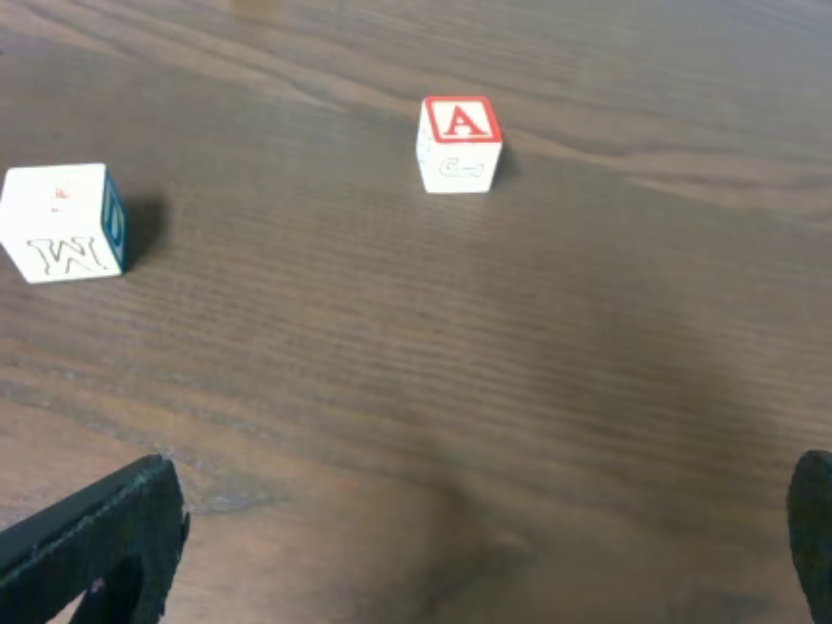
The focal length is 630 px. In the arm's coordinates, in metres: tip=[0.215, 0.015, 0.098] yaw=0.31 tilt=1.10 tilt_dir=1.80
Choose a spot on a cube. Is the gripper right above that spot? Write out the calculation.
Cube: pixel (461, 139)
Spot straight below the gripper: below the image
Gap right in the image ≈ 0.004 m
Gap up in the image ≈ 0.170 m
Image right, in the arm's axes = (cos(yaw), sin(yaw)) = (cos(0.31), sin(0.31)) = (0.952, 0.305)
Image up, in the arm's axes = (-sin(yaw), cos(yaw)) = (-0.305, 0.952)
Move = gap right × image right + gap up × image up = 0.004 × (0.952, 0.305) + 0.170 × (-0.305, 0.952) = (-0.048, 0.163) m
Goal = tip + move = (0.215, 0.015) + (-0.048, 0.163) = (0.167, 0.178) m
Length of the move = √((-0.048)² + 0.163²) = 0.170 m
Lined up (within 0.02 m)? 0.170 ≥ 0.02, so no
